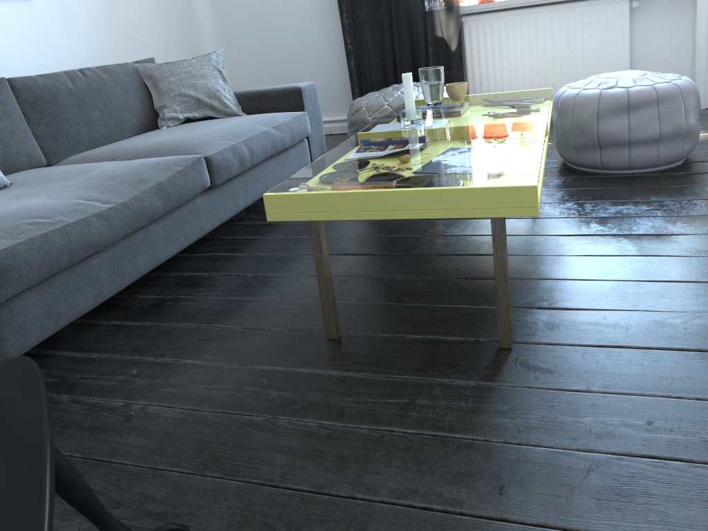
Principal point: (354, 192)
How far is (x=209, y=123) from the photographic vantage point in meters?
2.83

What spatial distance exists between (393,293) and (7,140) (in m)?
1.58

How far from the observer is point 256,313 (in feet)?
5.62

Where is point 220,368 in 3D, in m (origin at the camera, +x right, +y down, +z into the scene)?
(-0.32, 0.42, 1.45)

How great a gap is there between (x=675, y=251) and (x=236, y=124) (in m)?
1.77

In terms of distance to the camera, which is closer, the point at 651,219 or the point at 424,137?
the point at 651,219

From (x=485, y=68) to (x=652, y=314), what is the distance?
9.19 ft

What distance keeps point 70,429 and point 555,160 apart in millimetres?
2348

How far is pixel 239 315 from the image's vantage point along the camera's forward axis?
1.71m

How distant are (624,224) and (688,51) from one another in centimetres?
223

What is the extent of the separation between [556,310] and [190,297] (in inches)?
42.2

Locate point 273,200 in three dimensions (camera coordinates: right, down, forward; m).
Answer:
(-0.18, 0.02, 1.38)

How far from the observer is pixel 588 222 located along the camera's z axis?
2.07 metres

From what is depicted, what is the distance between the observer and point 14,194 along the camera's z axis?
72.6 inches

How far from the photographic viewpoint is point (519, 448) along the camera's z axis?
1063 mm

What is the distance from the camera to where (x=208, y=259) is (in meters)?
2.20

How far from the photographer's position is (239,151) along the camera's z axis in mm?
2389

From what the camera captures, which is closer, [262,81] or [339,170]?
[262,81]

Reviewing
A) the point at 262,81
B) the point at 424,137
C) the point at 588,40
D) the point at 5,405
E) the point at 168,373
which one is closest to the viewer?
the point at 5,405

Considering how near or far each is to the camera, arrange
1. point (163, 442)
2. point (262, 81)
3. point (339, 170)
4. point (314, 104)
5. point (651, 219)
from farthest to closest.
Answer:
point (339, 170)
point (262, 81)
point (314, 104)
point (651, 219)
point (163, 442)

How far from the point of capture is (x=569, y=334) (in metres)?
1.40

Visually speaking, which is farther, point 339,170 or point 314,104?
point 339,170

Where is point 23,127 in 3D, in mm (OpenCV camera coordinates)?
(-1289, -255, 2378)
